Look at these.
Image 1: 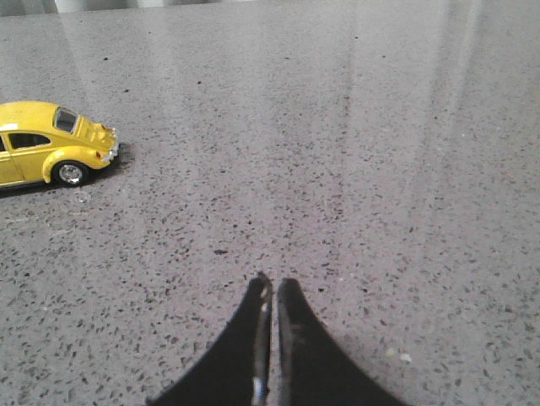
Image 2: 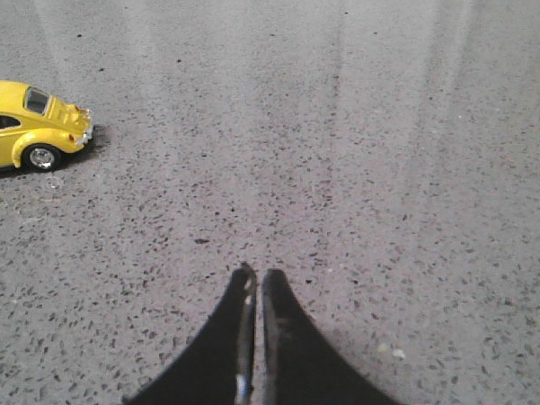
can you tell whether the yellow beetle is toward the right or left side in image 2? left
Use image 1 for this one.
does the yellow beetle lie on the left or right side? left
